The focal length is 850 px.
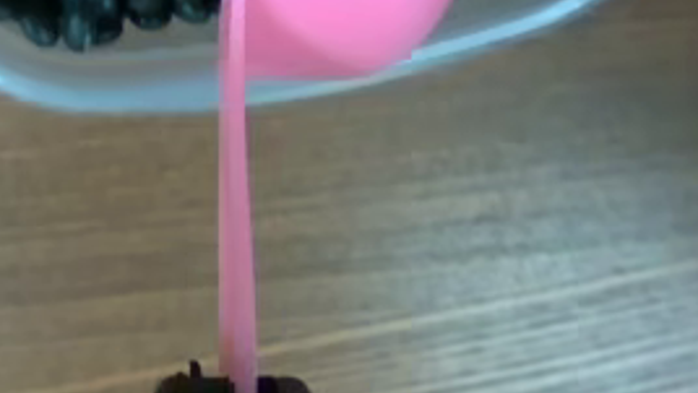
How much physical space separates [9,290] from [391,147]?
0.396 feet

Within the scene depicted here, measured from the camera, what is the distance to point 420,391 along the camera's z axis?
0.295 meters

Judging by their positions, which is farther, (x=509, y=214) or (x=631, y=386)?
(x=631, y=386)

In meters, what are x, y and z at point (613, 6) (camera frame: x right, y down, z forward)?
(0.079, -0.058, 0.263)

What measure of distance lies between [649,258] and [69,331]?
0.192 metres

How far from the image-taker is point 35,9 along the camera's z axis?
15.3 centimetres

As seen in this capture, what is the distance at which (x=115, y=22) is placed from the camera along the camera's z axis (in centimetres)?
16.4

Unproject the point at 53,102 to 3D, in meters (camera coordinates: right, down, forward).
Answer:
(-0.056, -0.018, 0.153)

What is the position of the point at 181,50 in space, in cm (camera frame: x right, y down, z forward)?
(-3.4, -2.9, 16.6)

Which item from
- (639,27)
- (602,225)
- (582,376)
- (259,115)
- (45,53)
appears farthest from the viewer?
(582,376)

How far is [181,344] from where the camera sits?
262 mm

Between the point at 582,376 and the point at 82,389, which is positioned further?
the point at 582,376

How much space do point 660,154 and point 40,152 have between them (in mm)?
196

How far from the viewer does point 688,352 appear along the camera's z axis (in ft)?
1.060

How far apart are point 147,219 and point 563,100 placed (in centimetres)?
13.3

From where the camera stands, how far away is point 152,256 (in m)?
0.248

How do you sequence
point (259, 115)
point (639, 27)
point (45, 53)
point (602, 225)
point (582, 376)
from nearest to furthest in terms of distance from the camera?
point (45, 53) → point (259, 115) → point (639, 27) → point (602, 225) → point (582, 376)

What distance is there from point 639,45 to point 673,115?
1.10 inches

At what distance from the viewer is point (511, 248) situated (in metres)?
0.285

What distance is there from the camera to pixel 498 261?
28.5 cm

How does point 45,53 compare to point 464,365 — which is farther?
point 464,365

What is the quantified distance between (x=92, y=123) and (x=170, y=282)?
2.17 inches

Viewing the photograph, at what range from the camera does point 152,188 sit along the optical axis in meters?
0.240
